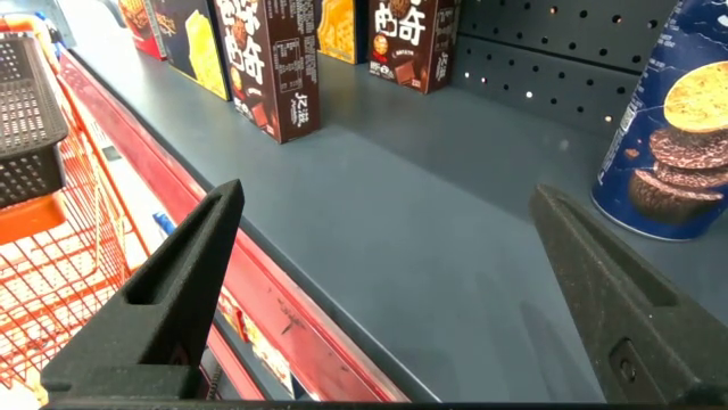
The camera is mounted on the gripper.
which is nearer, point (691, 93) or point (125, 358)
Point (125, 358).

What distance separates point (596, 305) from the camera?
Roughly 90 millimeters.

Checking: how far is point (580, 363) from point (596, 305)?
Roughly 102 millimeters.

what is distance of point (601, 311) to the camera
Roughly 88 millimeters.

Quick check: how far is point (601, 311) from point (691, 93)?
Roughly 165 millimeters.

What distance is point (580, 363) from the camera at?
Roughly 169 millimeters.

